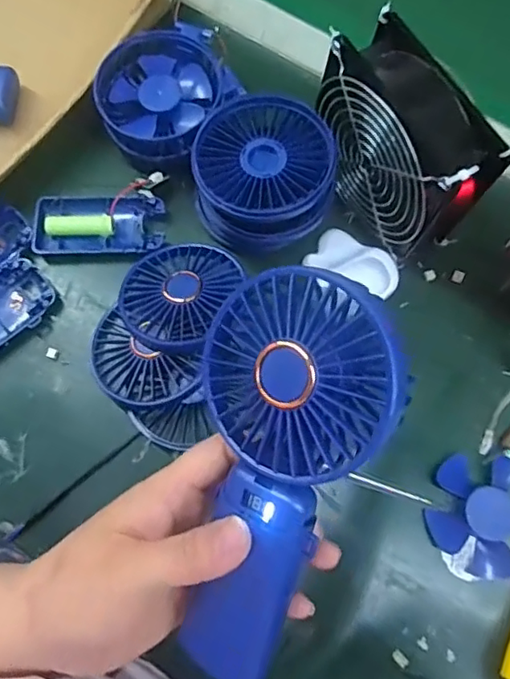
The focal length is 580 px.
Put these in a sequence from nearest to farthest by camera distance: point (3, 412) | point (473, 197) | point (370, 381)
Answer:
point (370, 381) < point (473, 197) < point (3, 412)

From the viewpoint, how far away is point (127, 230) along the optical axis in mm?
423

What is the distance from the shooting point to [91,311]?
40.9 cm

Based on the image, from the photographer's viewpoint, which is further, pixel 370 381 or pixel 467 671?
pixel 467 671

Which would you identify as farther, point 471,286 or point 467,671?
point 471,286

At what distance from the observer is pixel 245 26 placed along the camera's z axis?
0.460 meters

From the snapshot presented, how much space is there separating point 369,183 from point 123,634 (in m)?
0.289

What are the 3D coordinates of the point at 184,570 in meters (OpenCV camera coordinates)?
(-0.030, 0.095, 0.252)

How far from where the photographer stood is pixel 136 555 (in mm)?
256

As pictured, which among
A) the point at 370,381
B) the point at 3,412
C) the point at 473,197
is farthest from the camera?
the point at 3,412

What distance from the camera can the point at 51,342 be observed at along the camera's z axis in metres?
0.407

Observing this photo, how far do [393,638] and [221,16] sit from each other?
1.537ft

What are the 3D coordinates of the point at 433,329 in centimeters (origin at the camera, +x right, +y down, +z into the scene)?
(12.2, -1.0, 41.2)

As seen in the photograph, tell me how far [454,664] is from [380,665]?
4.4cm

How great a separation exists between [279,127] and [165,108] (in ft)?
0.294

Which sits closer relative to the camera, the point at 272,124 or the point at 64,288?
the point at 272,124

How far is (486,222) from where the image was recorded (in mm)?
420

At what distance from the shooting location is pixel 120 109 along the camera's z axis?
0.416 metres

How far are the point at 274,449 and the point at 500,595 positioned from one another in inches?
8.70

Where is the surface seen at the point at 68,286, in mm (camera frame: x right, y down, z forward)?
(-135, -40, 413)

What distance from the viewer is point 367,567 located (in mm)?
377

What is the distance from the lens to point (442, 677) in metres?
0.365

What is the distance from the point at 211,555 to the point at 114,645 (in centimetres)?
5.9
